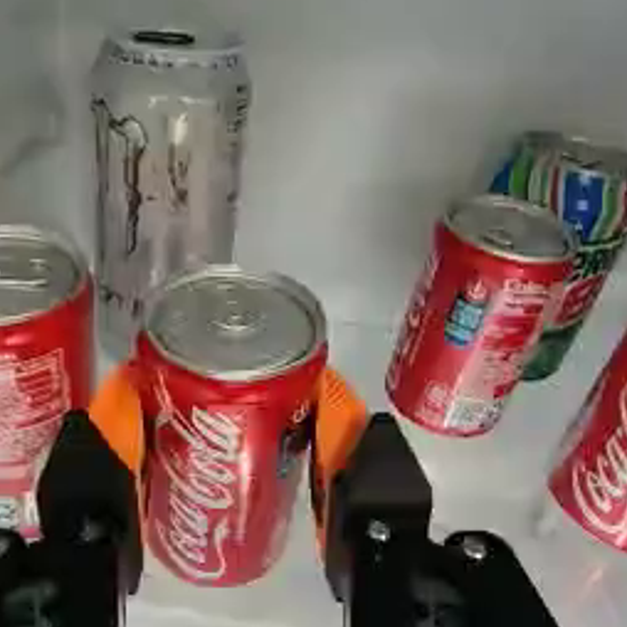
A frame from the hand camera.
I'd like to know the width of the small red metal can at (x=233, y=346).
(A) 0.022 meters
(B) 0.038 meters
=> (B) 0.038 meters
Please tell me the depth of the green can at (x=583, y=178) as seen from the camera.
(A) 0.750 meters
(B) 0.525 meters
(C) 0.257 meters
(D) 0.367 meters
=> (C) 0.257 meters
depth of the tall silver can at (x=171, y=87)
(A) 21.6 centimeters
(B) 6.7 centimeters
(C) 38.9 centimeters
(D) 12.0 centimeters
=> (A) 21.6 centimeters
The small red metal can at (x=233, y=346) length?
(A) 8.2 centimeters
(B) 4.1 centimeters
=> (A) 8.2 centimeters
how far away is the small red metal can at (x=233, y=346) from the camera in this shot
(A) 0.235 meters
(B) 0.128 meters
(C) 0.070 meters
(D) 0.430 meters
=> (B) 0.128 meters
